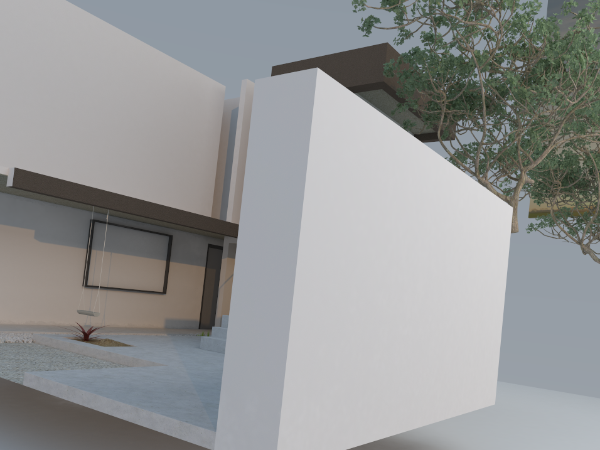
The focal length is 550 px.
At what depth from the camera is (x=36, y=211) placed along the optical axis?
32.1 feet

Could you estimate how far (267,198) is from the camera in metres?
3.42

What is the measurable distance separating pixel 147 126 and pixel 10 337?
555 centimetres

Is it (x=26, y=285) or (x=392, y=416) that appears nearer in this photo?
(x=392, y=416)

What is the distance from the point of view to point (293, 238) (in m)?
3.25

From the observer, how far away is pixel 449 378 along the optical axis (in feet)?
17.0

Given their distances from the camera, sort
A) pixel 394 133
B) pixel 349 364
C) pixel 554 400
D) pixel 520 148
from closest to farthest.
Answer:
pixel 349 364 < pixel 394 133 < pixel 520 148 < pixel 554 400

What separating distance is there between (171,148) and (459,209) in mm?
8320

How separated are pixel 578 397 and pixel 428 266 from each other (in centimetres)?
1060

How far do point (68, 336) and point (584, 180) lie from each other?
40.9 ft

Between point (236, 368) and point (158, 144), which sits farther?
point (158, 144)

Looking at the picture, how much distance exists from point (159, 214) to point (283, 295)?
22.0 ft

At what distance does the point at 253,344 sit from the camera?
10.8 feet

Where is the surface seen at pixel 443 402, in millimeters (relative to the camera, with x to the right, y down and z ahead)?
(1352, 1668, 5077)

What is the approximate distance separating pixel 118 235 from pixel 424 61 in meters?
6.62

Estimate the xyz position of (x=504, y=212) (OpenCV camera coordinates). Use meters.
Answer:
(2.36, -0.14, 6.42)

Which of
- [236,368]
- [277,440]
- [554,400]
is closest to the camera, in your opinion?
[277,440]

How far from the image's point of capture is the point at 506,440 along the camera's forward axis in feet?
24.2

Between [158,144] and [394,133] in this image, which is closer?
[394,133]

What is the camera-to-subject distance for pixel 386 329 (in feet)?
13.5

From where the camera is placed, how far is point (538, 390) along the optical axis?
13.4 metres

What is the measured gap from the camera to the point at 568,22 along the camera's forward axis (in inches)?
820

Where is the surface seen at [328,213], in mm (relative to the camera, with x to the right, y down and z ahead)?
(178, -69, 3470)
